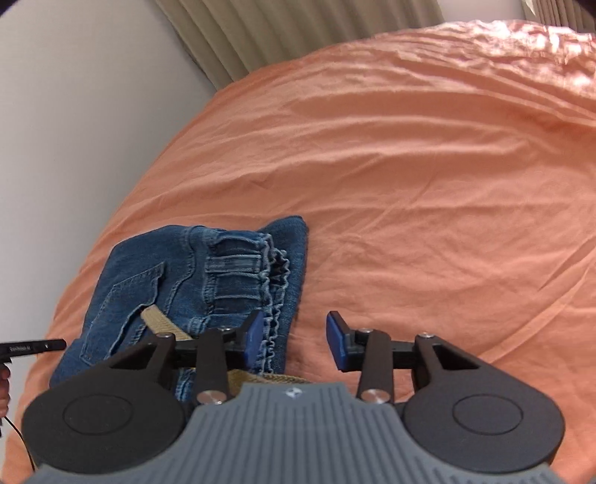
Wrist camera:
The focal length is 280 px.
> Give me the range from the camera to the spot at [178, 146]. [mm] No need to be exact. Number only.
635
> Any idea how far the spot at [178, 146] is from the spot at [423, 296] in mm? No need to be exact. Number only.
680
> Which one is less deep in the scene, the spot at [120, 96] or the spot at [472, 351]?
spot at [472, 351]
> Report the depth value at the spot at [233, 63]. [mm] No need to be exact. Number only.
1457
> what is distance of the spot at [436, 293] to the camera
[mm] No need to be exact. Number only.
163
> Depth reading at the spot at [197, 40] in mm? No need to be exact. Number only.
1323
